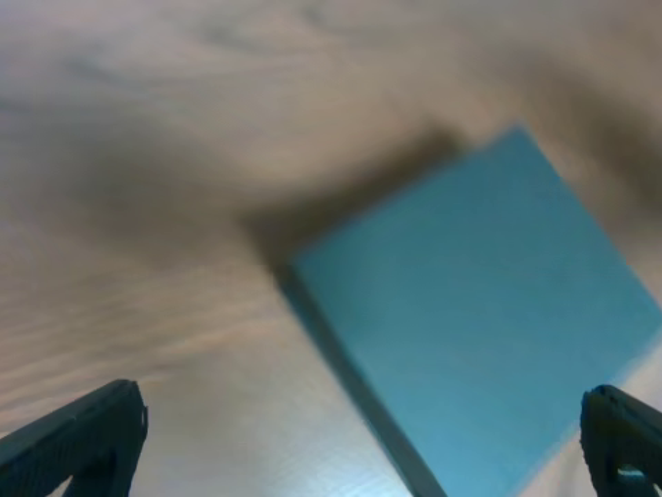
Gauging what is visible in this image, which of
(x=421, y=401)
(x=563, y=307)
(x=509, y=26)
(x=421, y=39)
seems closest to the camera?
(x=421, y=401)

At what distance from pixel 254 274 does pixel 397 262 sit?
12.0 centimetres

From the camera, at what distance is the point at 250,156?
1.226 ft

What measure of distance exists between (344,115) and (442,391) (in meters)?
0.256

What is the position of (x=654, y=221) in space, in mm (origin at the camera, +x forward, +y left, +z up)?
(426, -328, 27)

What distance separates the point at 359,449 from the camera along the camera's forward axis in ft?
1.033

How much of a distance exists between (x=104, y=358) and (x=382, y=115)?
296 millimetres

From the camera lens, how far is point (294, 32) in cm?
42.2

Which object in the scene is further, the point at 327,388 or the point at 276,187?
the point at 276,187

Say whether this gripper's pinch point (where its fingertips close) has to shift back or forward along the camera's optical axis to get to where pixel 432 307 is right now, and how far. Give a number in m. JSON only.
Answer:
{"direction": "forward", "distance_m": 0.175}

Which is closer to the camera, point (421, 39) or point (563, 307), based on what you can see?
point (563, 307)

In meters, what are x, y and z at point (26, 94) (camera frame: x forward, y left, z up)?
(0.358, 0.231, 0.118)

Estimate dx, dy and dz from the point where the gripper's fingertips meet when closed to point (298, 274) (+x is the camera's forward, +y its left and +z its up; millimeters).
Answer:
(170, 25, 19)

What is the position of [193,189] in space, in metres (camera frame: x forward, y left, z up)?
(0.356, 0.105, 0.046)

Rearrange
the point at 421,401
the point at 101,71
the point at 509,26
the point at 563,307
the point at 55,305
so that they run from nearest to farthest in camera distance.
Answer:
the point at 421,401 < the point at 563,307 < the point at 55,305 < the point at 101,71 < the point at 509,26

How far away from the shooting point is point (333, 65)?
417 millimetres

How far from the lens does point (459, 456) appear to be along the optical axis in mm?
244

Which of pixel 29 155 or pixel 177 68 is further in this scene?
pixel 177 68

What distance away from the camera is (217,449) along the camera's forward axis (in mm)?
301

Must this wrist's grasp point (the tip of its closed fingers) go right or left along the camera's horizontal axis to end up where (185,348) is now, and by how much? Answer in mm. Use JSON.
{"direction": "left", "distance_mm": 107}

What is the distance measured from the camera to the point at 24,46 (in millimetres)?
370

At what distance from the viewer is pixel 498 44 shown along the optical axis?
1.524 feet

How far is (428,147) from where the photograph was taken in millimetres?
408

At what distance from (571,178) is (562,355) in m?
0.224

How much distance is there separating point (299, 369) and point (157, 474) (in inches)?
4.32

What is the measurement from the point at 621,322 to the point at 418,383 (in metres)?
0.154

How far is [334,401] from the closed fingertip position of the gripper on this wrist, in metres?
0.240
